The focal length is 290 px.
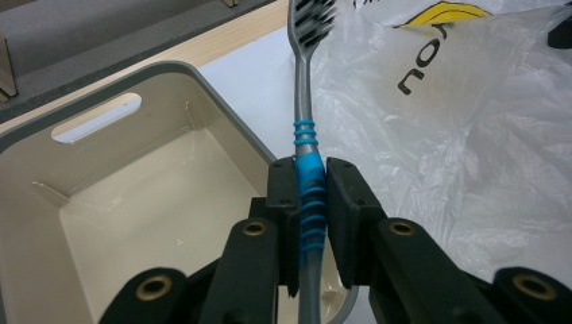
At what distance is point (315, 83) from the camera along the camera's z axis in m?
0.327

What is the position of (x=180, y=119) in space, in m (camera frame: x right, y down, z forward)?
(-0.117, -0.048, 0.324)

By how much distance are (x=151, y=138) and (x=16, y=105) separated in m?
1.568

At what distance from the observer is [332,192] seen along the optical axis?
92 millimetres

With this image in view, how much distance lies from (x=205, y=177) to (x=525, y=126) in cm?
35.7

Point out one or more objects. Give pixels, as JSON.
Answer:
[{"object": "toothbrush", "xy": [305, 122]}]

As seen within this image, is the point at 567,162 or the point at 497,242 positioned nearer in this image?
the point at 497,242

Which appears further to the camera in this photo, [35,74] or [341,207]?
[35,74]

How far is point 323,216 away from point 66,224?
11.76 inches

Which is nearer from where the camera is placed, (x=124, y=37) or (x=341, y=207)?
(x=341, y=207)

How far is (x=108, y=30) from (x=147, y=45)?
310 millimetres

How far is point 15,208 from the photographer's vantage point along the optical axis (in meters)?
0.241

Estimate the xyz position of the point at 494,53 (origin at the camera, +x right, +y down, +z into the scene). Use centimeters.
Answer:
(14.3, -7.5, 19.8)

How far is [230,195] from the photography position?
0.961 feet

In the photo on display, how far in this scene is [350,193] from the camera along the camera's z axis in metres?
0.082

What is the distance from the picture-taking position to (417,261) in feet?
0.192

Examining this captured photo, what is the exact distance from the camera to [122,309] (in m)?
0.051

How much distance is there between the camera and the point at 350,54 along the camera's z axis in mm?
334
